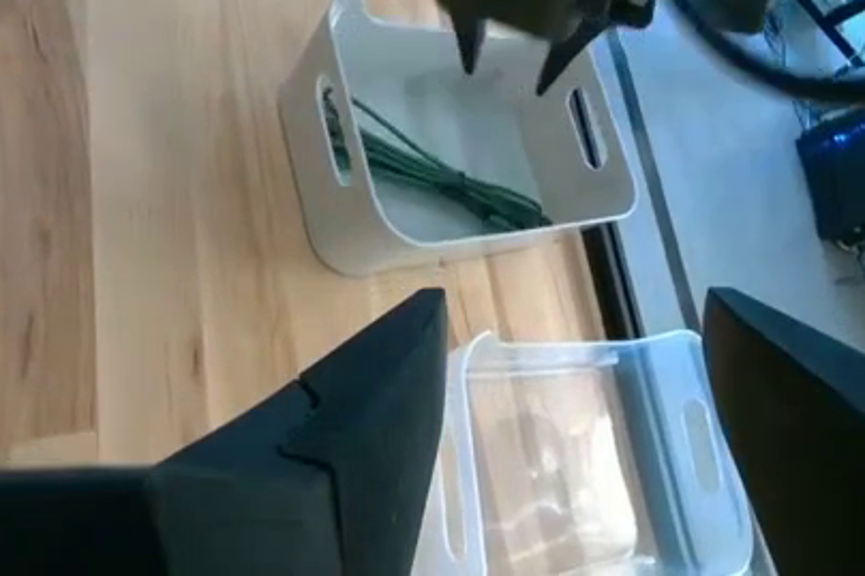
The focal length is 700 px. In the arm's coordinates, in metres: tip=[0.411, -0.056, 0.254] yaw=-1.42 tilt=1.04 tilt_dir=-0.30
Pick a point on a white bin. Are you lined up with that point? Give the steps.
White bin: at (504, 133)
Going straight down, the gripper lands at: (170, 490)
Gap right in the image ≈ 0.166 m
Gap up in the image ≈ 0.252 m
Image right, in the arm's axes = (cos(yaw), sin(yaw)) = (cos(-1.42), sin(-1.42)) = (0.150, -0.989)
Image up, in the arm's axes = (-sin(yaw), cos(yaw)) = (0.989, 0.150)
Move = gap right × image right + gap up × image up = 0.166 × (0.150, -0.989) + 0.252 × (0.989, 0.150) = (0.274, -0.126) m
New position = tip + move = (0.411, -0.056) + (0.274, -0.126) = (0.685, -0.182) m
Length of the move = √(0.274² + (-0.126)²) = 0.302 m
Lined up (within 0.02 m)? 0.302 ≥ 0.02, so no
